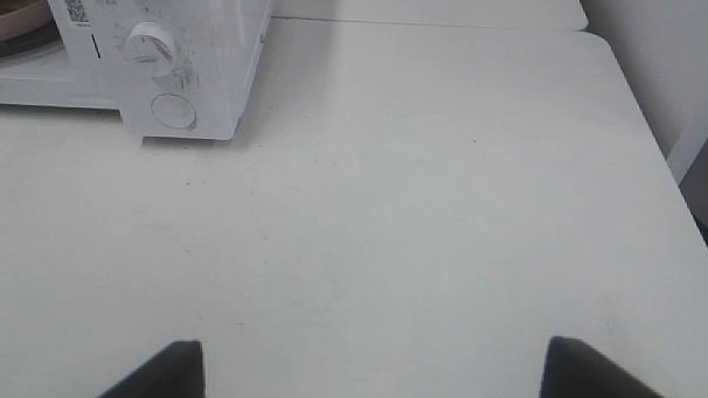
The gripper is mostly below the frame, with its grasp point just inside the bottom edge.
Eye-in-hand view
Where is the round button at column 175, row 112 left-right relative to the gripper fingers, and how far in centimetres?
left 15.9
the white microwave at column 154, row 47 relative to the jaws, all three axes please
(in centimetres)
left 15.3, up 4.4, forward 35.5
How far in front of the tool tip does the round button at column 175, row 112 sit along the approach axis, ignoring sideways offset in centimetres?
40.4
